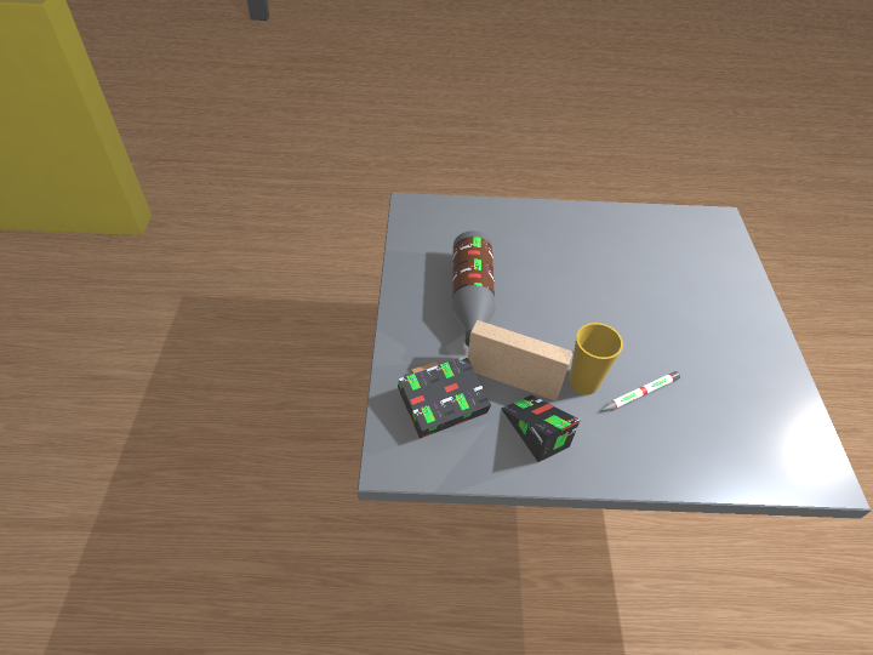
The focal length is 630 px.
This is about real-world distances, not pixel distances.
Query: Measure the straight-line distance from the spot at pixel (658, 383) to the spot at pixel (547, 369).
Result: 193 mm.
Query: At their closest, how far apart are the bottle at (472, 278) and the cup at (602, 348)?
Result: 137 mm.
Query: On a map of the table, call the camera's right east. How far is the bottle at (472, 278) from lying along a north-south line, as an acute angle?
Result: 1°.
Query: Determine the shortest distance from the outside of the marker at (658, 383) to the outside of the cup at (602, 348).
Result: 27 mm.
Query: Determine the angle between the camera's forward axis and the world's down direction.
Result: 40°.
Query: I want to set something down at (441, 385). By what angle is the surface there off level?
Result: 12°.
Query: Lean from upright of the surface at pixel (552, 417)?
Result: 53°.
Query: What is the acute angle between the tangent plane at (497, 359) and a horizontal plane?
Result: 90°.
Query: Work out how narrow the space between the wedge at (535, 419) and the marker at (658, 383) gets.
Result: 78 mm.
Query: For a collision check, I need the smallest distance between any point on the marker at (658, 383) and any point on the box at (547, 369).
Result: 67 mm.
